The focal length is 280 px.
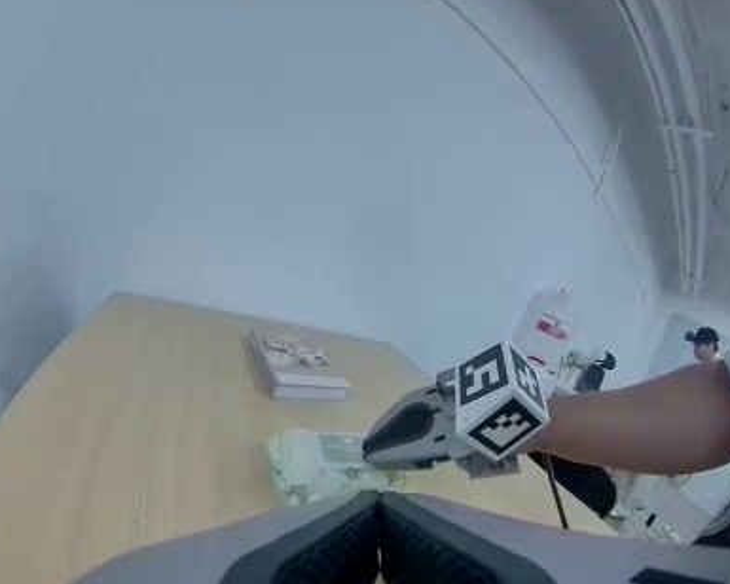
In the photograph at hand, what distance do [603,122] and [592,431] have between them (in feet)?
7.796

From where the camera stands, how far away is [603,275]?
2.009 metres

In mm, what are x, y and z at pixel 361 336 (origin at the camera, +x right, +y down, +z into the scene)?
(-16, 176, 1132)

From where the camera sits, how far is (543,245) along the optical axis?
152.2 centimetres

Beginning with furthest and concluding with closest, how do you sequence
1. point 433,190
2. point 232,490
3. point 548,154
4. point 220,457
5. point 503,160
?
point 548,154 → point 503,160 → point 433,190 → point 220,457 → point 232,490

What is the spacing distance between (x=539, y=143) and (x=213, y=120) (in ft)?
4.801

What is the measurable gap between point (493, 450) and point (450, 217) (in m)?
1.098

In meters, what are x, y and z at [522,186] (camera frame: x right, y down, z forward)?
(0.777, -0.556, 1.335)

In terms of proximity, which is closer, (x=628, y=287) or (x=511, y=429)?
(x=511, y=429)

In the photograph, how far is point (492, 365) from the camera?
0.791 feet

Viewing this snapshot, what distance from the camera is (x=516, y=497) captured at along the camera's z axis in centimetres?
41.3

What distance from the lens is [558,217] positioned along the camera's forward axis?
1528 millimetres

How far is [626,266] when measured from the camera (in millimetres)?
2204

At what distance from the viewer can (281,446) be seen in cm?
33.0

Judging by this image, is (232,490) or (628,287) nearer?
(232,490)

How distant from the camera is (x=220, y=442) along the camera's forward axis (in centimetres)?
34.0

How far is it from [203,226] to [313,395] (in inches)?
24.15

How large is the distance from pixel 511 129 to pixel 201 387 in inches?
61.05

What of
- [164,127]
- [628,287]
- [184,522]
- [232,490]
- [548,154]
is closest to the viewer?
[184,522]

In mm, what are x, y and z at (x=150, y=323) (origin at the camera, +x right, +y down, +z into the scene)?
(-511, 55, 597)

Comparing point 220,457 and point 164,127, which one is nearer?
point 220,457

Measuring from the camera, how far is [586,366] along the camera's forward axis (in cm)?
228.4

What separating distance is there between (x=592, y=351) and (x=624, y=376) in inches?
76.56
